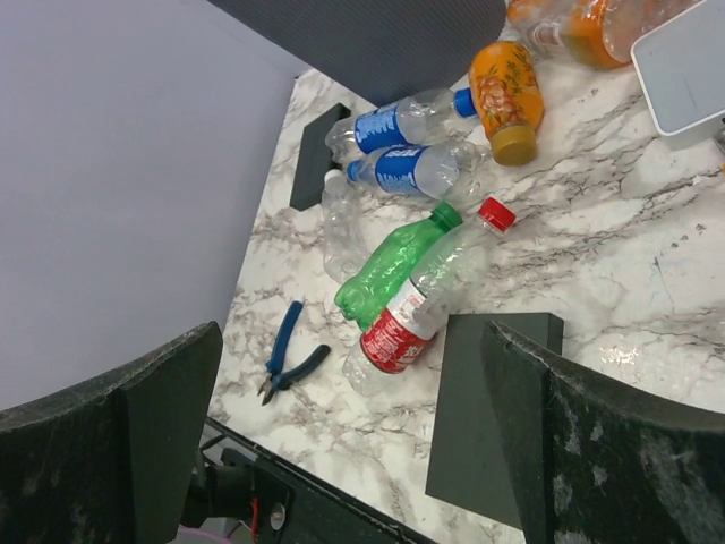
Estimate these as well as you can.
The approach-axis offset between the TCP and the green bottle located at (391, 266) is 22 cm.
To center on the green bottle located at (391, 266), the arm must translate right.
